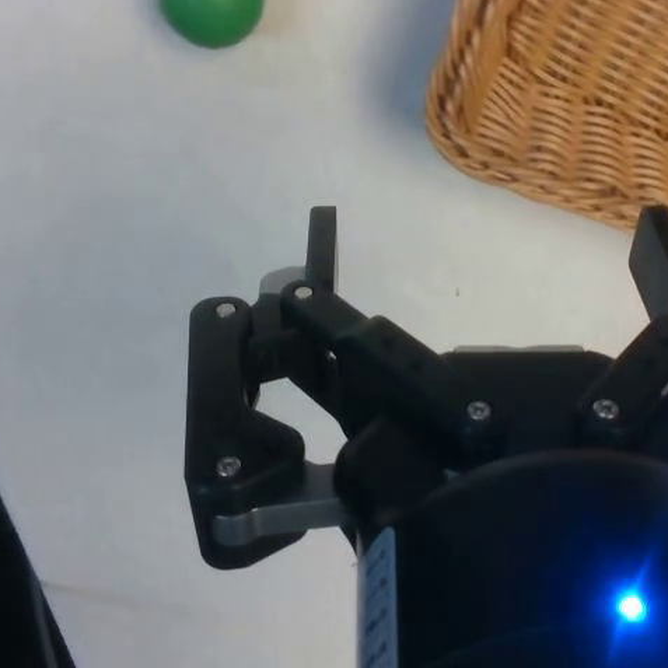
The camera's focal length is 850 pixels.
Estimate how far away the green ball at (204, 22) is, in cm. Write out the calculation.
True size ~ 3.5 cm
Edges: (168, 22), (256, 22)
Size in pixels = 256 - 168 = 88 px
Depth = focal length * true size / size in pixels = 850 * 3.5 / 88 = 33.8 cm
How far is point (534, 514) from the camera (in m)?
0.113
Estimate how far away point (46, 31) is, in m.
0.375
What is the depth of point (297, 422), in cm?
53.0
